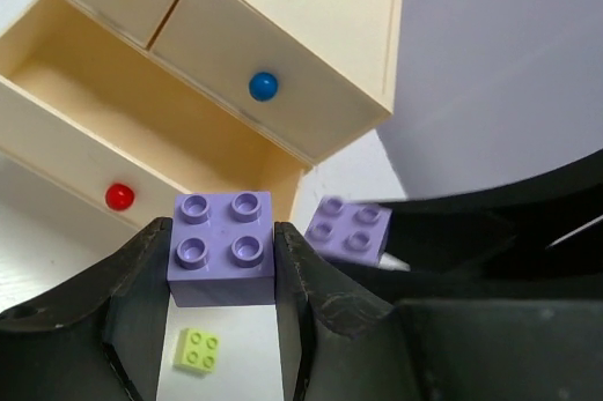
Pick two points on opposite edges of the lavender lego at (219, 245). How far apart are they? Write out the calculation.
Real span ≈ 3.5 cm
Edges: (219, 195), (221, 306)
Span in pixels = √((221 - 219)² + (306 - 195)²) = 111 px
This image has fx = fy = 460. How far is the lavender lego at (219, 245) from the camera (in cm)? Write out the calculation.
Distance = focal length · real span / span in pixels = 460 · 3.5 / 111 = 14.5 cm
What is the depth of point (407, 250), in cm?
21.4
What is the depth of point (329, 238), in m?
0.191
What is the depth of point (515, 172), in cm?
62.2
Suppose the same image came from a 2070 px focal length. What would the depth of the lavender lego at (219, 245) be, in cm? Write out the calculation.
Distance = focal length · real span / span in pixels = 2070 · 3.5 / 111 = 65.3 cm
